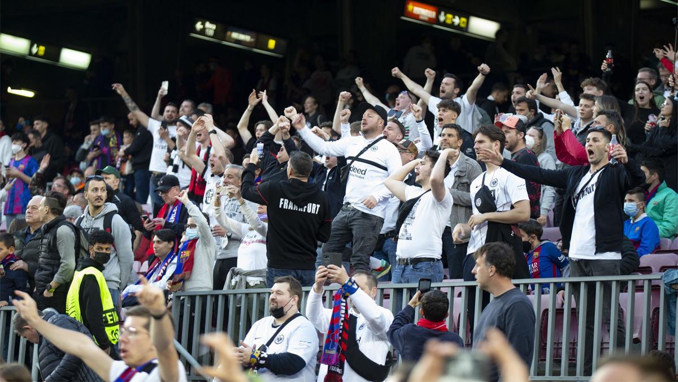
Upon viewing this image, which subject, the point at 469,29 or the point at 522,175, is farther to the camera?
the point at 469,29

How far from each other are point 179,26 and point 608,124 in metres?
27.8

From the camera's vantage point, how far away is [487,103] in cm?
2664

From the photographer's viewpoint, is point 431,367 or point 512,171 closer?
point 431,367

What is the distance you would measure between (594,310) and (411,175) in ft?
21.0

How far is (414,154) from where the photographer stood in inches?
868

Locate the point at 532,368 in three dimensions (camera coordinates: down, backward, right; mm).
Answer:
(1309, -15328, 1428)

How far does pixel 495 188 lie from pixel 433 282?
0.93 meters

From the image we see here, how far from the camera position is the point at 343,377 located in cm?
1542

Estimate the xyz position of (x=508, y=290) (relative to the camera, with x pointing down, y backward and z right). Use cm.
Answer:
(63, -1327, 108)

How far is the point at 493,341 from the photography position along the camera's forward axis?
5.81 m

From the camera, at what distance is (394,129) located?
21.8m

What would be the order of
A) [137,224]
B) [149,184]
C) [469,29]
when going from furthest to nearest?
[469,29], [149,184], [137,224]

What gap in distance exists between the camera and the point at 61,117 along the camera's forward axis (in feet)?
155

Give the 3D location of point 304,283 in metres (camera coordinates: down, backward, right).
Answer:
(0.83, -18.67, -0.31)

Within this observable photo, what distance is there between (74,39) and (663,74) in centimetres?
2483

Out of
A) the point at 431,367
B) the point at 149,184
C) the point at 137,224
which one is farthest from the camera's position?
the point at 149,184

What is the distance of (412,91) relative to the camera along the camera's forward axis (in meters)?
26.6

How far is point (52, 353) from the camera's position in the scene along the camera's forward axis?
17.7 meters

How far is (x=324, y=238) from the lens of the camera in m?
18.9

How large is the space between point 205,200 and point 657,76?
654 centimetres

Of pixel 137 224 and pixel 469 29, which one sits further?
pixel 469 29

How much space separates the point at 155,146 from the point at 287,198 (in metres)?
12.2
